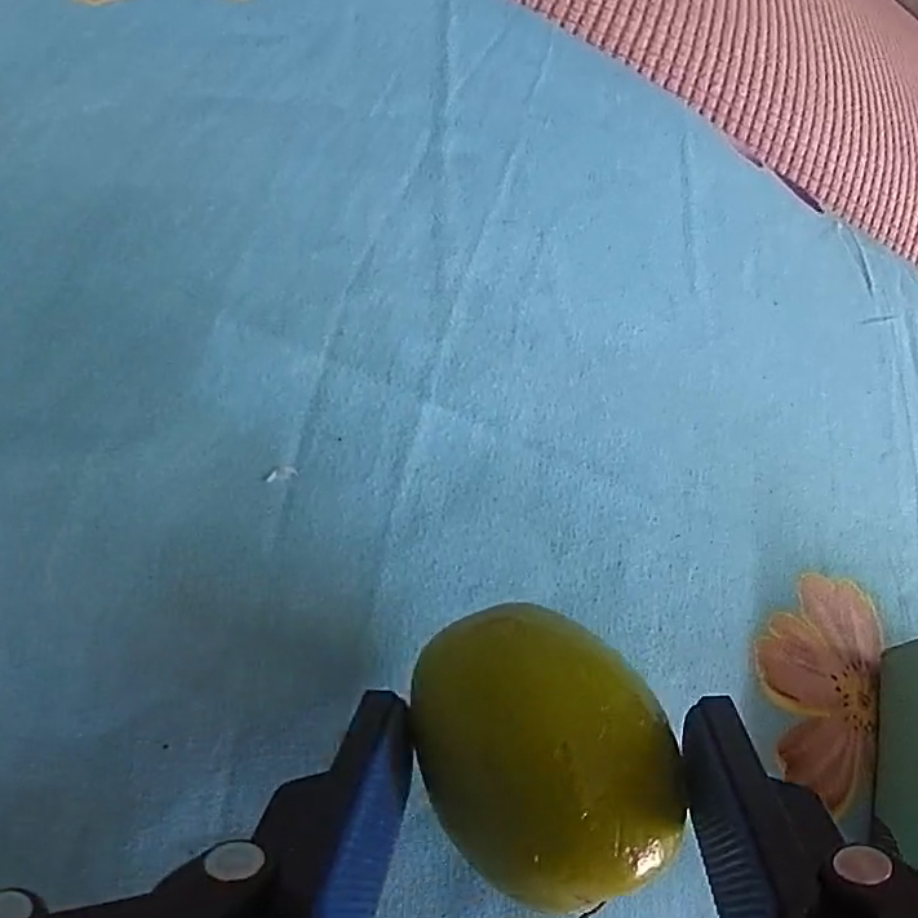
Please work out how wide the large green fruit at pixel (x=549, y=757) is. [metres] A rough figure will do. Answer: 0.04 m.
